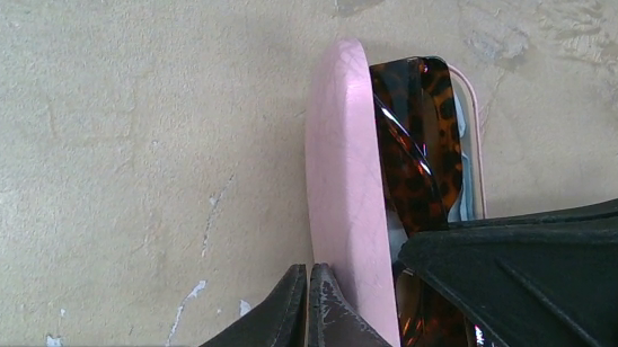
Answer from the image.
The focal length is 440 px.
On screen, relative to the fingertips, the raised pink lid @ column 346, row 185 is higher.
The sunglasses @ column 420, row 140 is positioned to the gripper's right.
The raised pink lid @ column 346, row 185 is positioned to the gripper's right.
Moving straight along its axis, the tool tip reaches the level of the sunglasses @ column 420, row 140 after 4.7 centimetres.
